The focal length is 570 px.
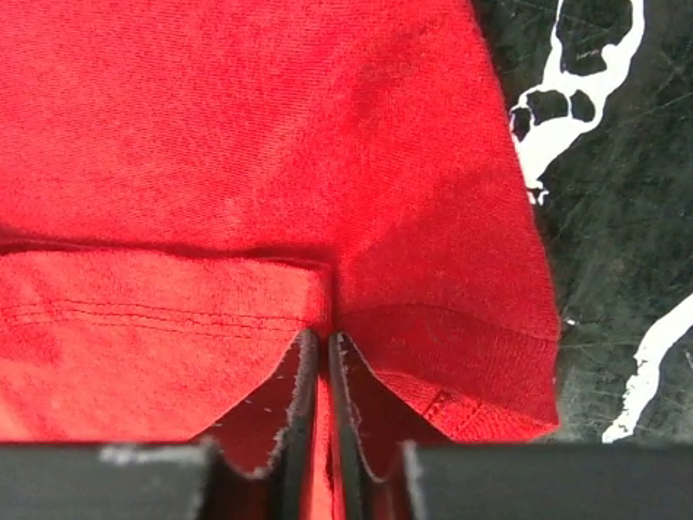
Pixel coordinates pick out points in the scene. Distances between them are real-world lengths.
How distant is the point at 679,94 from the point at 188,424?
6.16 inches

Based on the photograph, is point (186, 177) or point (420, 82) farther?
point (186, 177)

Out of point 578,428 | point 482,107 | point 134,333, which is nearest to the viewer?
point 482,107

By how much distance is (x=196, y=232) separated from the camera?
0.502 feet

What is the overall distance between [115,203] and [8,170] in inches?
1.50

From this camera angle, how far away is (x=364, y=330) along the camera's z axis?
0.147 m

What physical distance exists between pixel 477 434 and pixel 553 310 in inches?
1.50

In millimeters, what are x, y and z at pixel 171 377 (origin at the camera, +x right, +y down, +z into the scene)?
(-54, 36, 172)

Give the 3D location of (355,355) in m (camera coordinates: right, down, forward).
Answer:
(0.002, 0.021, 0.124)

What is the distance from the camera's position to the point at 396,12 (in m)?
0.119

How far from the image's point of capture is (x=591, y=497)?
33 mm

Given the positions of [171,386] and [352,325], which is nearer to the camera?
[352,325]

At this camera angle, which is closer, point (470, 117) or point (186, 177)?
point (470, 117)

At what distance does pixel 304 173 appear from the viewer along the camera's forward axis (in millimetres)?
138

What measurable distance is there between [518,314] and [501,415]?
0.027 m

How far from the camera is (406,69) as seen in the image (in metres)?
0.123

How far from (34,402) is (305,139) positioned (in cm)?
14.0

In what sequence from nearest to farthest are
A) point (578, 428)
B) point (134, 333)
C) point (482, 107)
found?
point (482, 107), point (578, 428), point (134, 333)

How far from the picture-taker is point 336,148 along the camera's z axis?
133 millimetres

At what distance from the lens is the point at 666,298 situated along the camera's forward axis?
0.124 m

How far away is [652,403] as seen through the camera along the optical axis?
0.437 ft

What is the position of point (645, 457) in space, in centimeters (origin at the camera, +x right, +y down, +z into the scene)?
(1.8, 1.2, 3.4)
